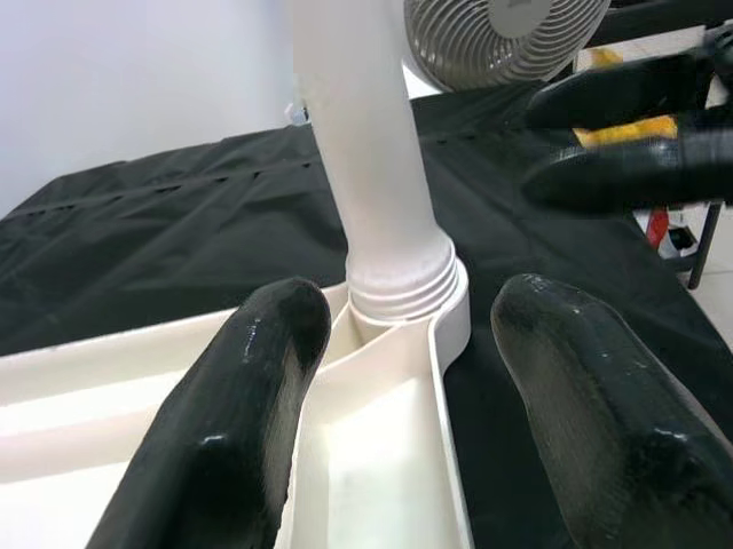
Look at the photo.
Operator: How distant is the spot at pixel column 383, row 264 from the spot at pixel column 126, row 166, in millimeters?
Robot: Around 462 millimeters.
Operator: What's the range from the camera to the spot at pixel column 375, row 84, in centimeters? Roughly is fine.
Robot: Around 16 centimeters.
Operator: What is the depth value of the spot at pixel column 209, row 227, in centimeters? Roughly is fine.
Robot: Around 37 centimeters.
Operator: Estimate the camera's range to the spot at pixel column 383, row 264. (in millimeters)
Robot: Around 199 millimeters.
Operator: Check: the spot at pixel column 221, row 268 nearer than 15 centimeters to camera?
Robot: Nope.
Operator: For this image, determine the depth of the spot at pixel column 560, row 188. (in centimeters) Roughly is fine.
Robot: Around 19 centimeters.
